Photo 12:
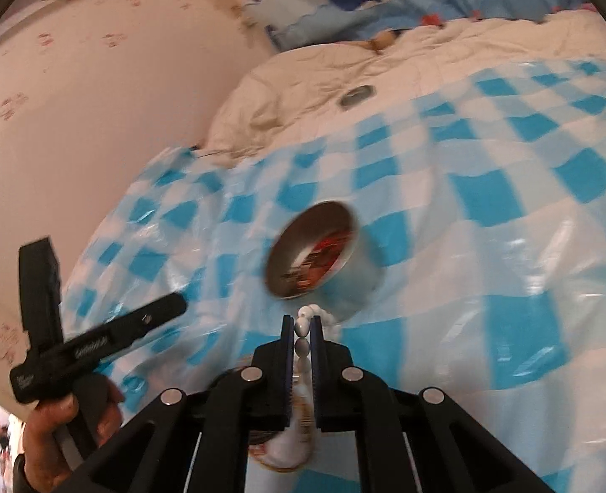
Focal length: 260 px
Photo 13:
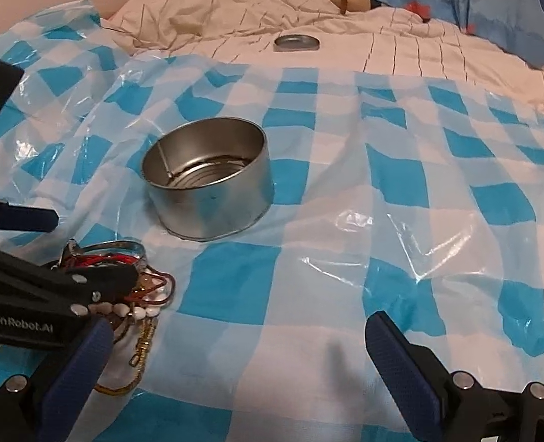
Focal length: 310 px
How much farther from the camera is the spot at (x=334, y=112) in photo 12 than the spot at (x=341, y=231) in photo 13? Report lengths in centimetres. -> 37.2 cm
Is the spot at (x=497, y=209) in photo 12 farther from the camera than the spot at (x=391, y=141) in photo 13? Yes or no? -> no
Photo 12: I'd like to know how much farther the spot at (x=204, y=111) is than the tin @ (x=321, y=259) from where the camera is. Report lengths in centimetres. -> 63.8 cm
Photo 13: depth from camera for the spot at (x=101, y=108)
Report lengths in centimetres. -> 29.1 cm
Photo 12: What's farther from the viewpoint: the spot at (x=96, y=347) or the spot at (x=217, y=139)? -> the spot at (x=217, y=139)
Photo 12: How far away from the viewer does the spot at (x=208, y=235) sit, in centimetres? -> 40.2 cm
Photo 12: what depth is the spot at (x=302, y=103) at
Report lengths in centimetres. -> 69.3 cm
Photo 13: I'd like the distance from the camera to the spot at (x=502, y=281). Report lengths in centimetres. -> 16.2 cm
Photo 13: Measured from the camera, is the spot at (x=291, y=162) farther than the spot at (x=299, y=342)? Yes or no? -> yes
